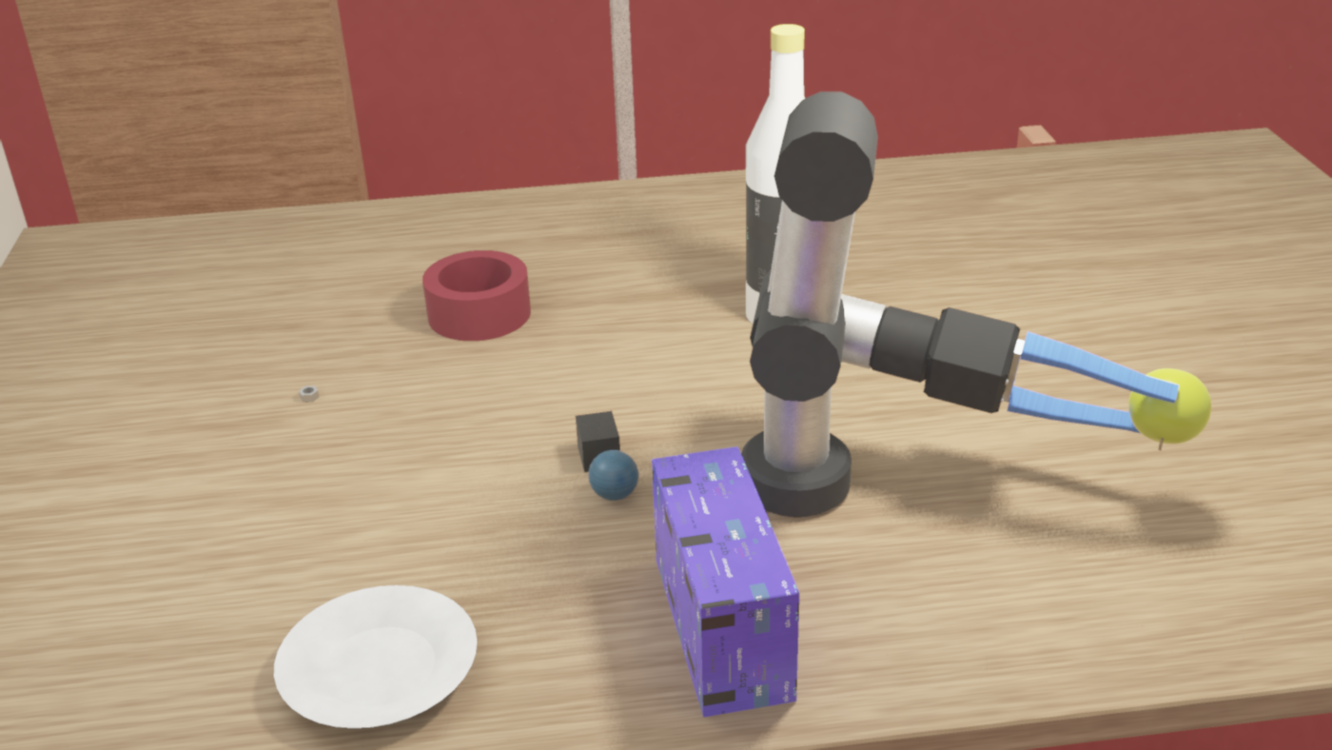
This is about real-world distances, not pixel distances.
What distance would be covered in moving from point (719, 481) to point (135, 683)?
17.85 inches

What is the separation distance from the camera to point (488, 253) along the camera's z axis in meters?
1.470

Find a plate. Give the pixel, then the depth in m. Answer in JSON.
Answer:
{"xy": [375, 656], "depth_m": 1.028}

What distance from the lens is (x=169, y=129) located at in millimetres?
2950

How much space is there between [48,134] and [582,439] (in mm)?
3212

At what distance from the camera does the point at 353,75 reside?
4185 millimetres

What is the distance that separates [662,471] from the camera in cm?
104.5

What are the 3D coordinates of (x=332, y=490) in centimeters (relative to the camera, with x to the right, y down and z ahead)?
(-29.0, 10.1, 120.7)

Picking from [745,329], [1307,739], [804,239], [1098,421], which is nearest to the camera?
[804,239]

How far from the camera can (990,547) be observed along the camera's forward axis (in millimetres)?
1117

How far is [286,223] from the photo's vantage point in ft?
5.431

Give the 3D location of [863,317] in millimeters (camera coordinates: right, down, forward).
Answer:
(161, -47, 1130)

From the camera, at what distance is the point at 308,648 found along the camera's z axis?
1.027m

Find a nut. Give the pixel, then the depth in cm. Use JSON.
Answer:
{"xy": [308, 394], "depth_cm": 132.2}

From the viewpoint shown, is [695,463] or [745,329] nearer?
[695,463]

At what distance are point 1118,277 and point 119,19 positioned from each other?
2.164 m

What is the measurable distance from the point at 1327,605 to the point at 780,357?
17.81 inches

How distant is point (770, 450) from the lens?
3.792 feet

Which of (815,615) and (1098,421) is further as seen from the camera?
(1098,421)
